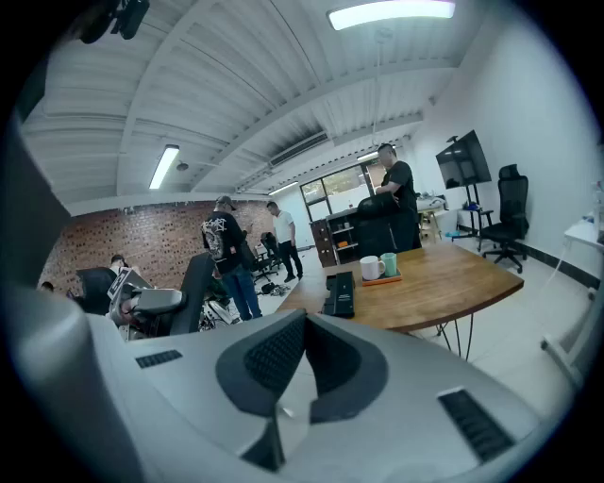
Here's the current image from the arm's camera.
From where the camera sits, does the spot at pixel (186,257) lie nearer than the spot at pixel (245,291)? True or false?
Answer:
false
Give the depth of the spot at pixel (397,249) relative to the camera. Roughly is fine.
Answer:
89 centimeters
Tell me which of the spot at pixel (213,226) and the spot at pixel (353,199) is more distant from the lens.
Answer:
the spot at pixel (353,199)
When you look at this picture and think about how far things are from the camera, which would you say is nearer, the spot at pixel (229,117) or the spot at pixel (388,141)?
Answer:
the spot at pixel (229,117)
